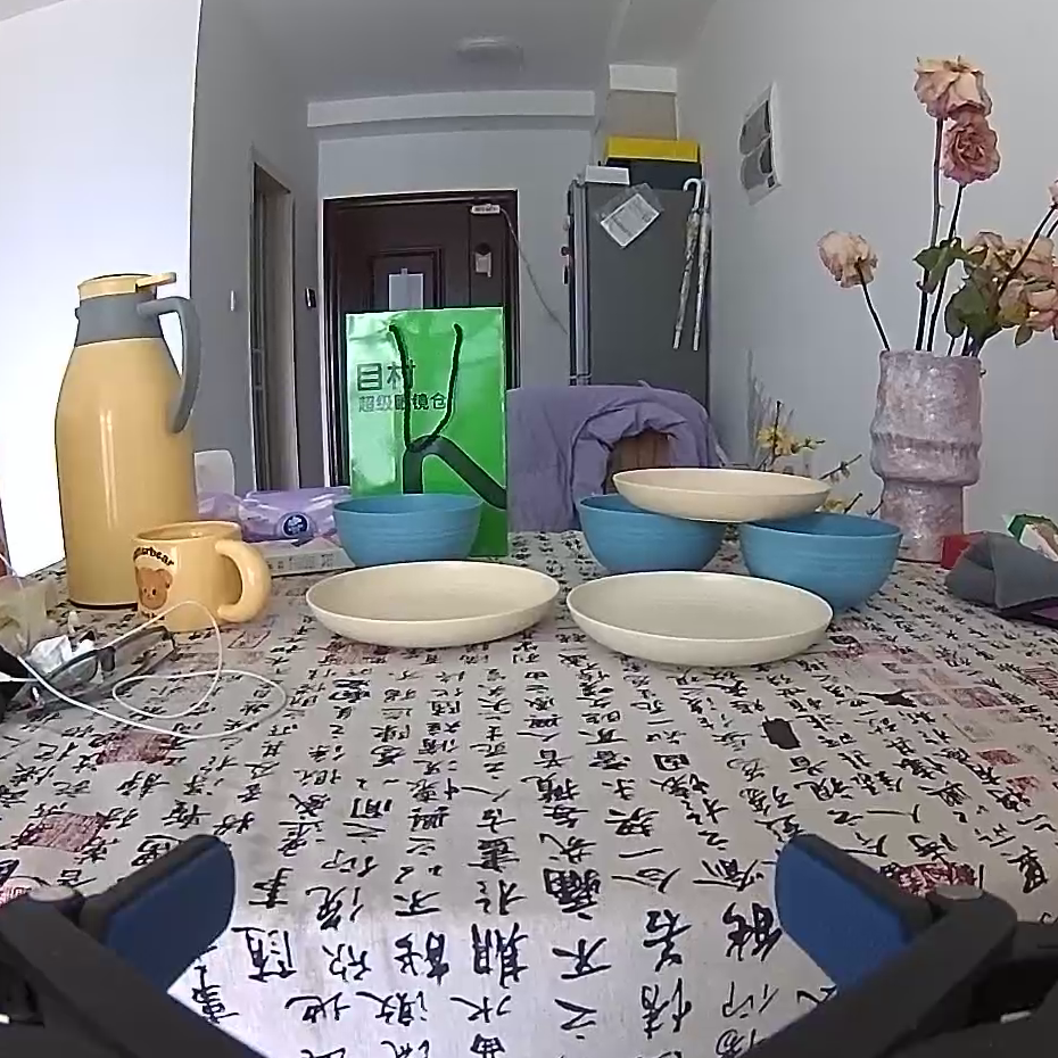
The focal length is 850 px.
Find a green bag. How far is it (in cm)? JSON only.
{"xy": [424, 375], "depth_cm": 86.4}
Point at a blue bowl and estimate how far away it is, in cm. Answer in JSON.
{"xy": [633, 539], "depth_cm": 74.4}
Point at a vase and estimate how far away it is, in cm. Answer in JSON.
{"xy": [930, 401], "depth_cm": 82.6}
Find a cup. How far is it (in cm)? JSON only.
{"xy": [197, 570], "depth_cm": 63.7}
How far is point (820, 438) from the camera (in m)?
2.134
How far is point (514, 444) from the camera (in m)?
1.522
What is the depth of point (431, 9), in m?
2.975
